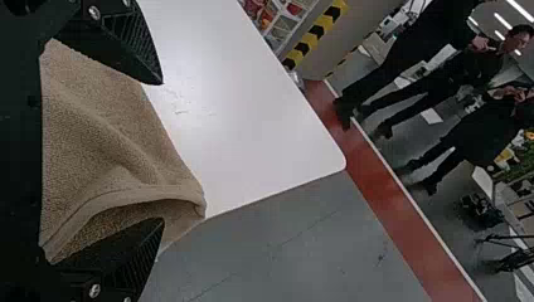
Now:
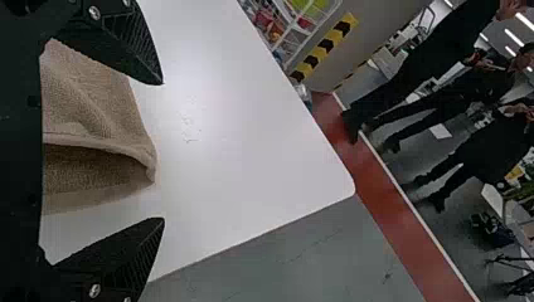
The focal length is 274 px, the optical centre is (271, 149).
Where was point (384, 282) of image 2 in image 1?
[378, 264]
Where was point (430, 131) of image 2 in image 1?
[421, 116]
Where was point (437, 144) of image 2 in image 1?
[429, 129]
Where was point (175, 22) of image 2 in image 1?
[162, 0]
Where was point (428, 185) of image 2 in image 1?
[421, 169]
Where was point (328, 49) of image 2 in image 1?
[318, 35]
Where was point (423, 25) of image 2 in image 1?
[414, 11]
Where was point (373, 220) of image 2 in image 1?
[367, 204]
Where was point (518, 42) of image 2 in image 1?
[506, 25]
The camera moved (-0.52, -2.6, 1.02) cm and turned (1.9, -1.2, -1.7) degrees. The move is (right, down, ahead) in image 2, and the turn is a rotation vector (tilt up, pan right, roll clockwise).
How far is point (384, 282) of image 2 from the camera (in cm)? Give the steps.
Match in image 1: (378, 264)
Lens distortion: small
Without the rotation = (378, 264) rotated by (-1.9, 1.2, 1.7) degrees = (383, 279)
Parallax in y = 279 - 282 = -3 px, too small to triangulate
Estimated depth ≈ 177.8 cm
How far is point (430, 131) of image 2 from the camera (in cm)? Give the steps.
Match in image 1: (421, 116)
Lens distortion: small
Without the rotation = (421, 116) rotated by (-1.9, 1.2, 1.7) degrees = (429, 129)
Parallax in y = 129 - 131 = -2 px, too small to triangulate
Estimated depth ≈ 553.1 cm
